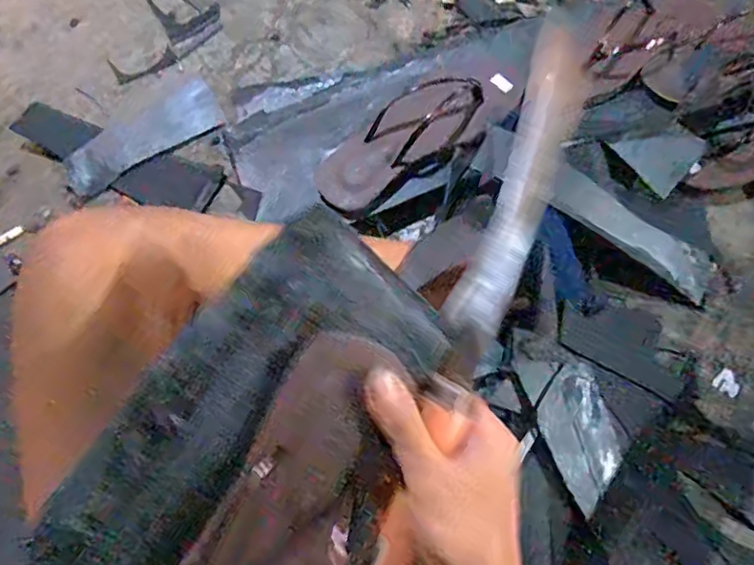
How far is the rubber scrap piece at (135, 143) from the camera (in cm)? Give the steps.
Edges: (66, 174), (213, 92)
Real span ≈ 20.2 cm
Apparent span = √((213 - 66)² + (174 - 92)²) = 168 px
Focal length ≈ 570 px
Depth = focal length × real span / apparent span = 570 × 20.2 / 168 = 68.5 cm
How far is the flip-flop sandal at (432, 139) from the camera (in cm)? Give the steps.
Edges: (325, 203), (508, 66)
Real span ≈ 24.6 cm
Apparent span = √((508 - 325)² + (203 - 66)²) = 229 px
Depth = focal length × real span / apparent span = 570 × 24.6 / 229 = 61.2 cm
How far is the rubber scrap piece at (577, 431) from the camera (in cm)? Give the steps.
Edges: (566, 364), (587, 518)
Real span ≈ 13.9 cm
Apparent span = √((587 - 566)² + (518 - 364)²) = 155 px
Depth = focal length × real span / apparent span = 570 × 13.9 / 155 = 51.1 cm
